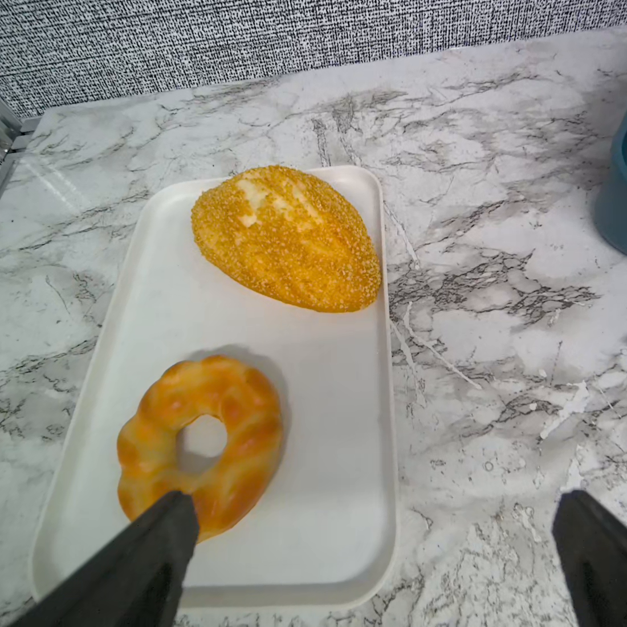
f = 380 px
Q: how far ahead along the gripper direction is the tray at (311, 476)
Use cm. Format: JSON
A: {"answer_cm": 10.2}
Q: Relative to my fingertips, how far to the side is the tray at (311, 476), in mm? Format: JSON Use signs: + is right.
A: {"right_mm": -35}
